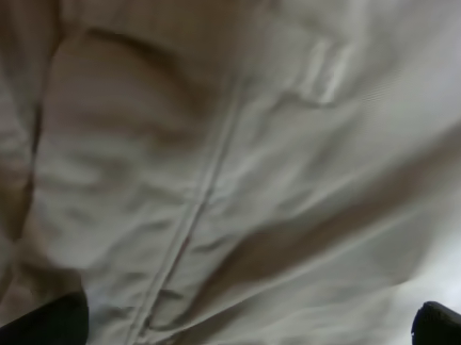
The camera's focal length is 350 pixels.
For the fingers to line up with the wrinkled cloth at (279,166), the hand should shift 8mm to the right.
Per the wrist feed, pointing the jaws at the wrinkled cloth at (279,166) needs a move up.
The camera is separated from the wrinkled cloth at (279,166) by 99mm.
